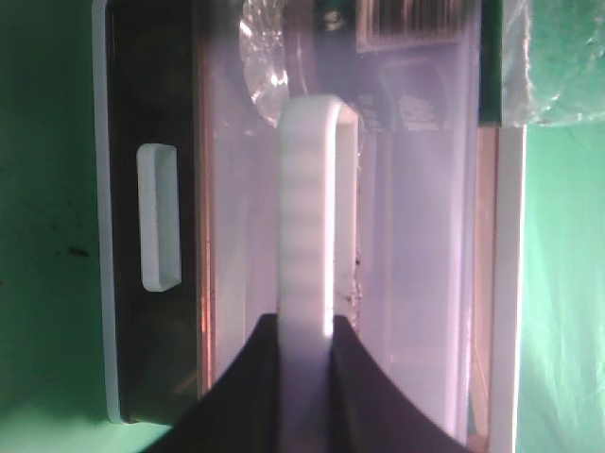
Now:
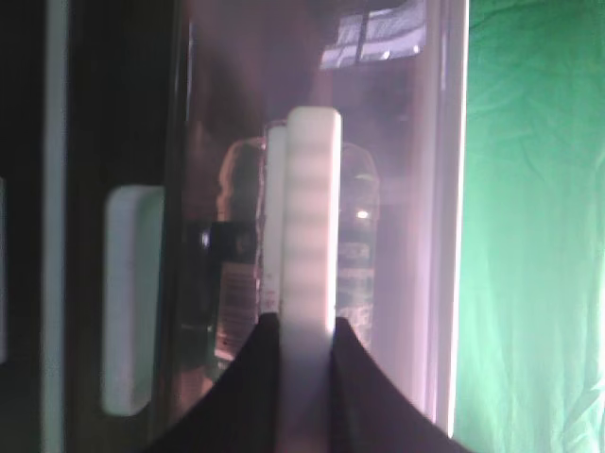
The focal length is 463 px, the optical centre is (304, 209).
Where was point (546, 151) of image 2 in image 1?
[587, 125]
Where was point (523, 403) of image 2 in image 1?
[570, 341]
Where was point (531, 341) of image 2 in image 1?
[577, 287]
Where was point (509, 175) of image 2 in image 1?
[555, 146]
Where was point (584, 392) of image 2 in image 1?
out of view
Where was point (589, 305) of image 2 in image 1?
out of view
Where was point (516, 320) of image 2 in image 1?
[563, 270]
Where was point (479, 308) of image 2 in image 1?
[530, 260]
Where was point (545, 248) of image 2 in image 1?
[588, 207]
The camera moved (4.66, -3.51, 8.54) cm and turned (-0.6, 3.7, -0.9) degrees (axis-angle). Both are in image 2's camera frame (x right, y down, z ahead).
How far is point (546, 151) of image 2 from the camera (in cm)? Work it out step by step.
In image 1: (587, 125)
Lens distortion: small
With the camera's turn undone = (587, 125) rotated by (0.6, -3.7, 0.9) degrees = (549, 127)
Shift in y = 127 - 151 = -24 px
Pixels from centre = 127 - 209 = -82 px
Depth = (focal length · move down - pixels from centre · move ahead) / shift = (463 · (-3.51) - (-82) · 8.54) / (-24) = (-1625.13 - (-700.28)) / (-24) = -924.85 / (-24) = 38.5 cm
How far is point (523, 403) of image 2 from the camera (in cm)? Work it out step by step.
In image 1: (570, 341)
Lens distortion: small
With the camera's turn undone = (570, 341) rotated by (0.6, -3.7, 0.9) degrees = (529, 335)
Shift in y = 335 - 403 = -68 px
Pixels from centre = 335 - 209 = 126 px
Depth = (focal length · move down - pixels from centre · move ahead) / shift = (463 · (-3.51) - 126 · 8.54) / (-68) = (-1625.13 - 1076.04) / (-68) = -2701.17 / (-68) = 39.7 cm
